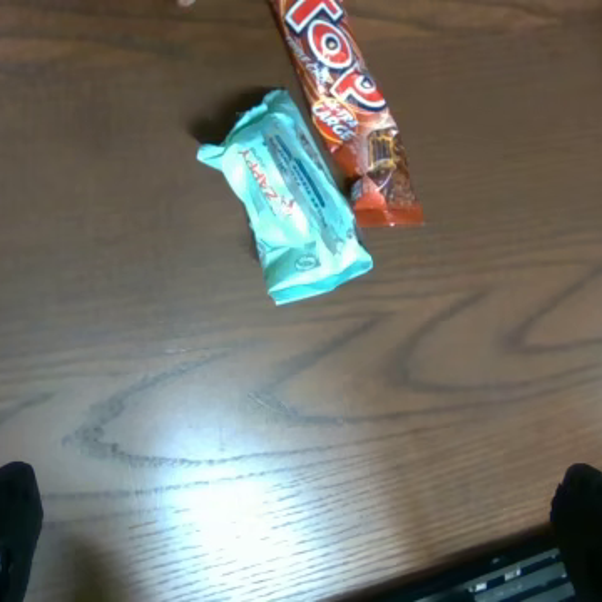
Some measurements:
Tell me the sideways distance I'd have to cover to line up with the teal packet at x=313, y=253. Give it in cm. 1.1 centimetres to the right.
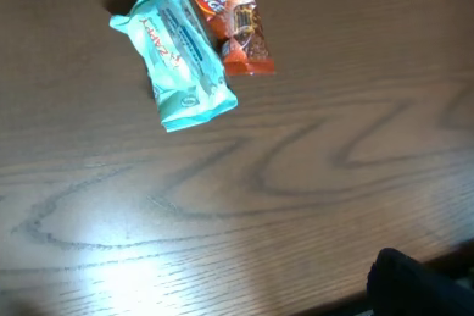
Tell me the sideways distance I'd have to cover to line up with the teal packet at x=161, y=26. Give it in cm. 1.4 centimetres to the left.
